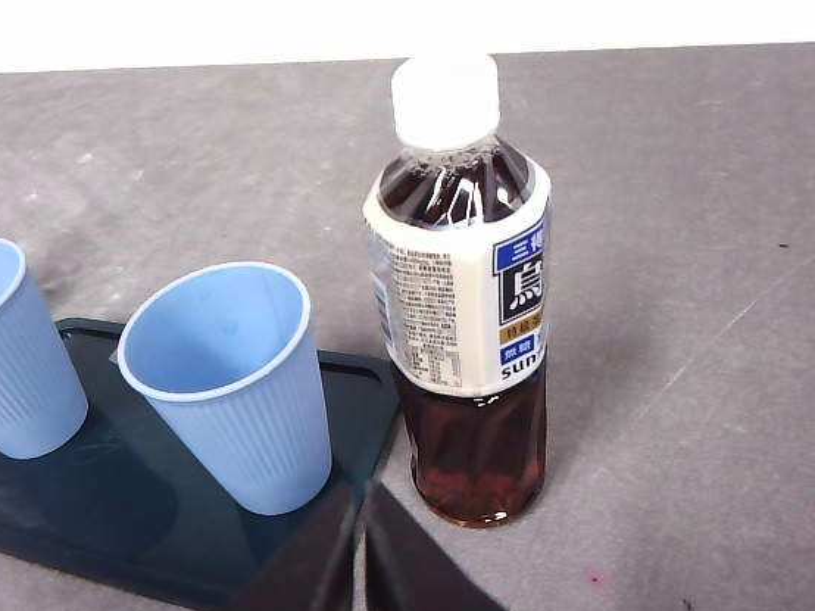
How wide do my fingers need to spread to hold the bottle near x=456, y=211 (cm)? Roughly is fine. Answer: 6 centimetres
